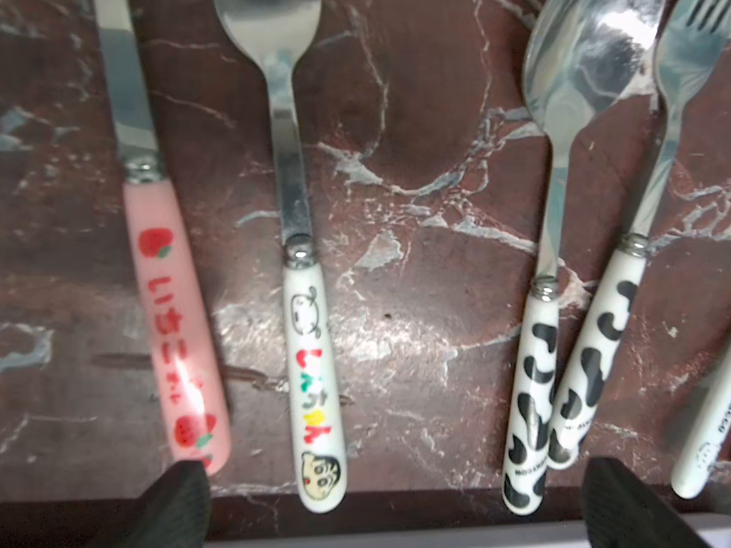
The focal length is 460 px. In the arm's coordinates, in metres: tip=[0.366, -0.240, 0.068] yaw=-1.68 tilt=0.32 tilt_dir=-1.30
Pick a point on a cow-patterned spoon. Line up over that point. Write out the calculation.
Cow-patterned spoon: pixel (526, 420)
Where the gripper would land: (346, 340)
Gap right in the picture ≈ 0.058 m
Gap up in the picture ≈ -0.033 m
Picture right, in the arm's axes = (cos(yaw), sin(yaw)) = (cos(-1.68), sin(-1.68)) = (-0.109, -0.994)
Picture up, in the arm's axes = (-sin(yaw), cos(yaw)) = (0.994, -0.109)
Move = gap right * picture right + gap up * picture up = 0.058 * (-0.109, -0.994) + (-0.033) * (0.994, -0.109) = (-0.039, -0.054) m
New position = tip + move = (0.366, -0.240) + (-0.039, -0.054) = (0.327, -0.294) m
Length of the move = sqrt((-0.039)^2 + (-0.054)^2) = 0.067 m
Lined up before moving (within 0.02 m)? 0.067 >= 0.02, so no
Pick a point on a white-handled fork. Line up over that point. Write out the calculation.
White-handled fork: pixel (316, 391)
Where the gripper would land: (346, 340)
Gap right in the picture ≈ -0.011 m
Gap up in the picture ≈ -0.006 m
Picture right, in the arm's axes = (cos(yaw), sin(yaw)) = (cos(-1.68), sin(-1.68)) = (-0.109, -0.994)
Picture up, in the arm's axes = (-sin(yaw), cos(yaw)) = (0.994, -0.109)
Move = gap right * picture right + gap up * picture up = -0.011 * (-0.109, -0.994) + (-0.006) * (0.994, -0.109) = (-0.005, 0.012) m
New position = tip + move = (0.366, -0.240) + (-0.005, 0.012) = (0.361, -0.228) m
Length of the move = sqrt((-0.005)^2 + 0.012^2) = 0.013 m
Lined up before moving (within 0.02 m)? 0.013 < 0.02, so yes
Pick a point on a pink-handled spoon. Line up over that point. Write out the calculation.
Pink-handled spoon: pixel (175, 336)
Where the gripper would land: (346, 340)
Gap right in the picture ≈ -0.044 m
Gap up in the picture ≈ 0.016 m
Picture right, in the arm's axes = (cos(yaw), sin(yaw)) = (cos(-1.68), sin(-1.68)) = (-0.109, -0.994)
Picture up, in the arm's axes = (-sin(yaw), cos(yaw)) = (0.994, -0.109)
Move = gap right * picture right + gap up * picture up = -0.044 * (-0.109, -0.994) + 0.016 * (0.994, -0.109) = (0.021, 0.042) m
New position = tip + move = (0.366, -0.240) + (0.021, 0.042) = (0.387, -0.198) m
Length of the move = sqrt(0.021^2 + 0.042^2) = 0.047 m
Lined up before moving (within 0.02 m)? 0.047 >= 0.02, so no
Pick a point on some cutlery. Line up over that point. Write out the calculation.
Cutlery: pixel (589, 48)
Where the gripper would land: (346, 340)
Gap right in the picture ≈ 0.061 m
Gap up in the picture ≈ 0.078 m
Picture right, in the arm's axes = (cos(yaw), sin(yaw)) = (cos(-1.68), sin(-1.68)) = (-0.109, -0.994)
Picture up, in the arm's axes = (-sin(yaw), cos(yaw)) = (0.994, -0.109)
Move = gap right * picture right + gap up * picture up = 0.061 * (-0.109, -0.994) + 0.078 * (0.994, -0.109) = (0.071, -0.069) m
New position = tip + move = (0.366, -0.240) + (0.071, -0.069) = (0.437, -0.309) m
Length of the move = sqrt(0.071^2 + (-0.069)^2) = 0.099 m
Lined up before moving (within 0.02 m)? 0.099 >= 0.02, so no
